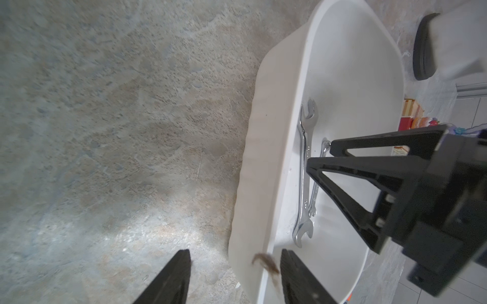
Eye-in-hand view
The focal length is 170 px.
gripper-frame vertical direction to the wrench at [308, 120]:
up
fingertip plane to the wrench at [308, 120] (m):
0.123
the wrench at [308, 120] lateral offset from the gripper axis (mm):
78 right
